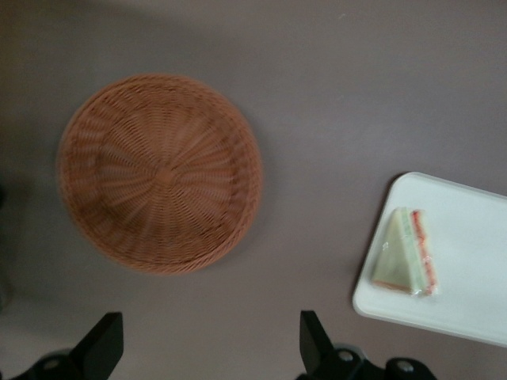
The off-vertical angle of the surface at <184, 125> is 86°.
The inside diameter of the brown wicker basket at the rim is 27 cm.
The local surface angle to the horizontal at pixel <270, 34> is 0°.
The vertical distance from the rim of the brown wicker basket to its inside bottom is 5 cm.
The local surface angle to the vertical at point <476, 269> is 90°.
